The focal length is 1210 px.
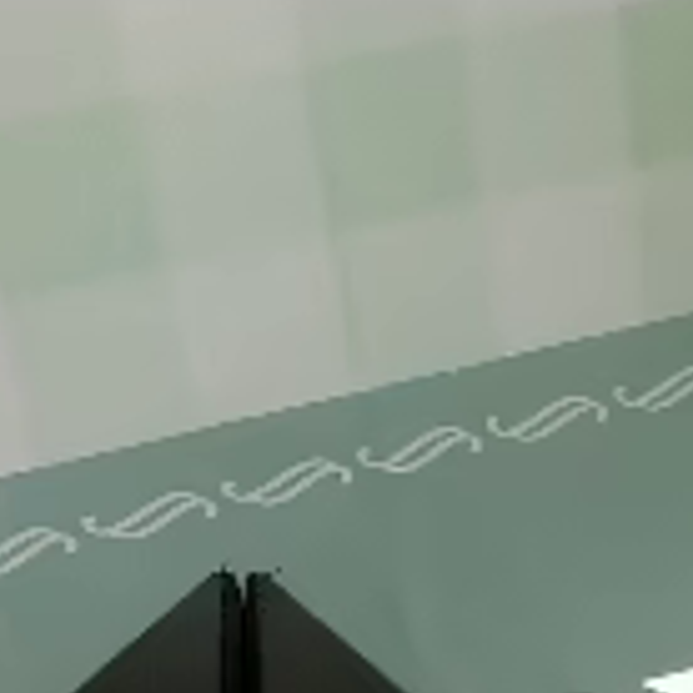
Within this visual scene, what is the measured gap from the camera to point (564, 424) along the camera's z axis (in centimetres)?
31.1

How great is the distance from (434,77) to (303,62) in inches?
1.24

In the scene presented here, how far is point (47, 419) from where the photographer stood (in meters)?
0.275

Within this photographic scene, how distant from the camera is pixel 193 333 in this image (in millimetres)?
282

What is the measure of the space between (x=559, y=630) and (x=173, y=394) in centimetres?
12.4

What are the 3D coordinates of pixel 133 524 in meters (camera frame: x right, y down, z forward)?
(-0.051, 0.043, 0.284)

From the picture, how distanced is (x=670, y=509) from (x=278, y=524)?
0.351 feet

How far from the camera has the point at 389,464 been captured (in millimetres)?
300

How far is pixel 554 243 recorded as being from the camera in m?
0.303

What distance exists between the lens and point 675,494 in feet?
1.065

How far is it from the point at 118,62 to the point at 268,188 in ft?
0.143

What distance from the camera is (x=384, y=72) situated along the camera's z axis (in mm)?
283

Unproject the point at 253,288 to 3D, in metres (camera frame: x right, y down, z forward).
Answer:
(-0.022, -0.014, 0.284)

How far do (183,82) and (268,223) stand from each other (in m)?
0.037

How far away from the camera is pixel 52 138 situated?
265 millimetres

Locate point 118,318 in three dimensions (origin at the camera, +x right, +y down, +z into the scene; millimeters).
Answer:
(-52, -6, 276)

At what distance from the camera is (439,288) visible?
297mm
